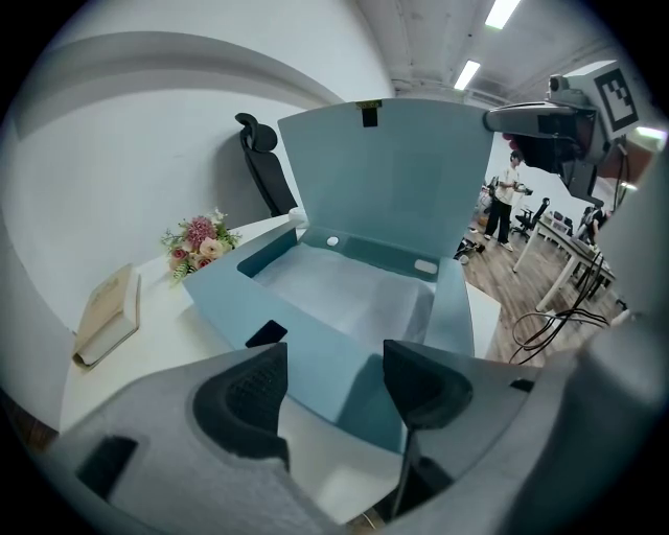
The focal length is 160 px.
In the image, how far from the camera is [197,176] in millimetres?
491

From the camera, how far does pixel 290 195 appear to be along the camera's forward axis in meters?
0.88

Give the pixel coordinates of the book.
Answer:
(108, 313)

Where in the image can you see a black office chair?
(267,167)

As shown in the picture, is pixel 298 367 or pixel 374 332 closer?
pixel 298 367

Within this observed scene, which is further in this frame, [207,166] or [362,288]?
[207,166]

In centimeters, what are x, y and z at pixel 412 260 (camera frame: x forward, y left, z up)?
(25.2, -13.7, 0.7)

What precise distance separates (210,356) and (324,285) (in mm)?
178

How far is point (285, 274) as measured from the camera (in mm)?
254

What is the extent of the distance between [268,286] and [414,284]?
224 millimetres

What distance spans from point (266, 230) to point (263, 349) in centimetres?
41.2

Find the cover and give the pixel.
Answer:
(402,178)

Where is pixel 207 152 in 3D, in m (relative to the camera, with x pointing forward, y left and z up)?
(0.488, 0.547, 0.495)

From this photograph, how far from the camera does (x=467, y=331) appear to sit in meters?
0.12

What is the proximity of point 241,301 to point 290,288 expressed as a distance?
0.09 meters

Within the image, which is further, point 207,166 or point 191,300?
point 207,166

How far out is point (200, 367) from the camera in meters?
0.04

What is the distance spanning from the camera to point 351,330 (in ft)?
0.56

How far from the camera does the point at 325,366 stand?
3.72 inches

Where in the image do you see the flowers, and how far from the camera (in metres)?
[201,242], 0.251 metres

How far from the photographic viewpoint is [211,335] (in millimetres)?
164
